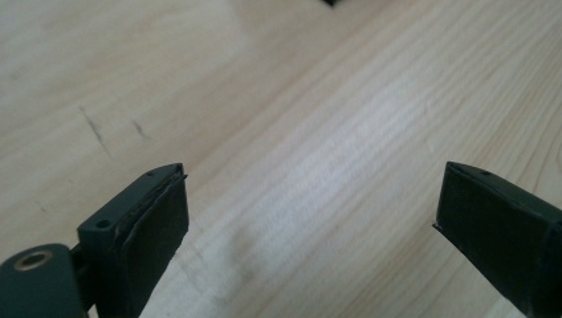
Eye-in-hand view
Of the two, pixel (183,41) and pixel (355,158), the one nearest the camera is pixel (355,158).
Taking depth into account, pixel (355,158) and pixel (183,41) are thirteen centimetres apart.
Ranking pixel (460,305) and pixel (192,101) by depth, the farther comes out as pixel (192,101).
